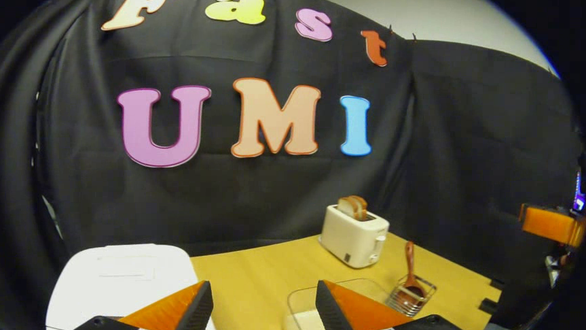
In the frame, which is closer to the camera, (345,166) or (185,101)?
(185,101)

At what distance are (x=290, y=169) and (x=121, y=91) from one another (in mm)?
636

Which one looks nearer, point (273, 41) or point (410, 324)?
point (410, 324)

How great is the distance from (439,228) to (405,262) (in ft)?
1.172

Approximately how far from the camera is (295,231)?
0.790 m

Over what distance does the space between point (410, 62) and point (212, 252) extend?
50.87 inches

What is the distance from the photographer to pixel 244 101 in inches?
24.85

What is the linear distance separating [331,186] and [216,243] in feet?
1.623

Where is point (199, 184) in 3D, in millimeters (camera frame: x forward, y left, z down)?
(615, 285, 64)

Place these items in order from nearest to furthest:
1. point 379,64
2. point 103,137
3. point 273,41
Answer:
point 103,137 → point 273,41 → point 379,64

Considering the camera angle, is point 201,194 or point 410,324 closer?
point 410,324

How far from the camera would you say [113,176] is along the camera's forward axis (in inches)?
18.69

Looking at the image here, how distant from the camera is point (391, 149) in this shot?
2.941 ft

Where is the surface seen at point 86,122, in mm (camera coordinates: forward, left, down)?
(405, 583, -171)

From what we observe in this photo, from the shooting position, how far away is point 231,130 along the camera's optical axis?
63.5cm

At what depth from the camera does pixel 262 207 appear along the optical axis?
2.383 ft

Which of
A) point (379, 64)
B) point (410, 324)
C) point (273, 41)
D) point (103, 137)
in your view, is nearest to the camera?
point (410, 324)

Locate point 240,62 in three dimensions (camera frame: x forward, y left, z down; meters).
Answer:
(0.610, 0.152, -0.377)

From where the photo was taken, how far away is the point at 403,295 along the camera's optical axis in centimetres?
31.8

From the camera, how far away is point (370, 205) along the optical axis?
91.1cm

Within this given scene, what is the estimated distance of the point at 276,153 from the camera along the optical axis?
2.356 feet

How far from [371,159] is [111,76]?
3.331 feet

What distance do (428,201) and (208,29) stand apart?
1145 millimetres
